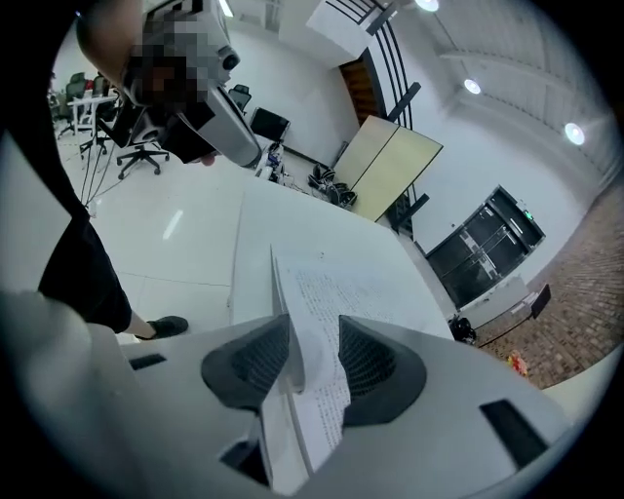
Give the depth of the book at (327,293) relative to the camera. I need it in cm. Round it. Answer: approx. 21 cm
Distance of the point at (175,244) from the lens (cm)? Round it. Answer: approx. 79 cm
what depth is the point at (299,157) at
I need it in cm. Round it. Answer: approx. 392 cm
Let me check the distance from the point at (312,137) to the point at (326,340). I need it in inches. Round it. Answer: approx. 185 in
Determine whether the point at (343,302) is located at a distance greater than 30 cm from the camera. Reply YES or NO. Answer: NO
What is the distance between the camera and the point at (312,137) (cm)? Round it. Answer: approx. 362 cm
